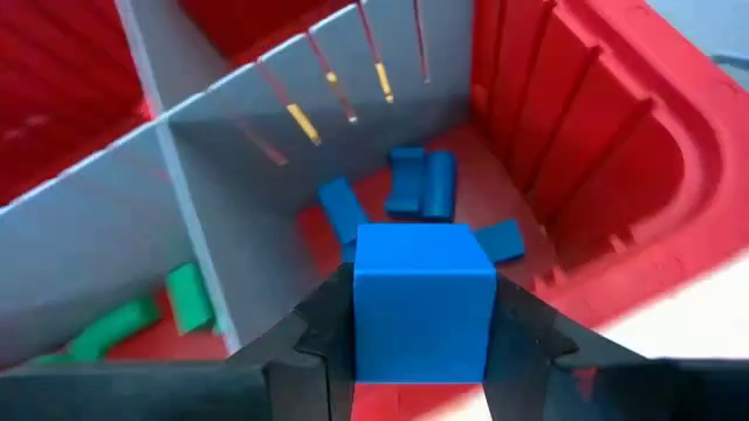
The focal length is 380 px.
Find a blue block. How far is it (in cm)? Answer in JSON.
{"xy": [425, 274], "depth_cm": 7.9}
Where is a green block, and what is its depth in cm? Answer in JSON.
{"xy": [191, 305], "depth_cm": 34.7}
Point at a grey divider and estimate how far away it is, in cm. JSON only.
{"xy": [95, 240], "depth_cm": 27.5}
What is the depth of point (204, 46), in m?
0.382
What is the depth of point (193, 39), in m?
0.357
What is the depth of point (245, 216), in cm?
25.3
